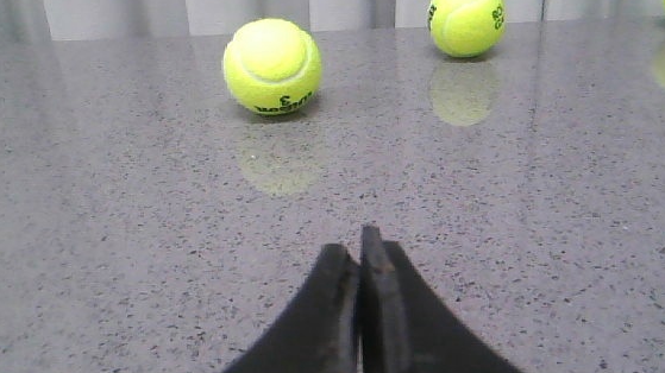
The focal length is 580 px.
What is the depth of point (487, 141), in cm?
37.1
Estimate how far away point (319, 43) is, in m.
0.63
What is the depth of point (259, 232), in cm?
29.1
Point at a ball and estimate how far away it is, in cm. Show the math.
Pixel: (270, 61)
Endpoints: (223, 67), (320, 67)
Apparent size = 320 − 223 = 97 px
True size ≈ 7.0 cm
Distance = focal length × true size ÷ apparent size = 580 × 7.0 ÷ 97 = 41.9 cm
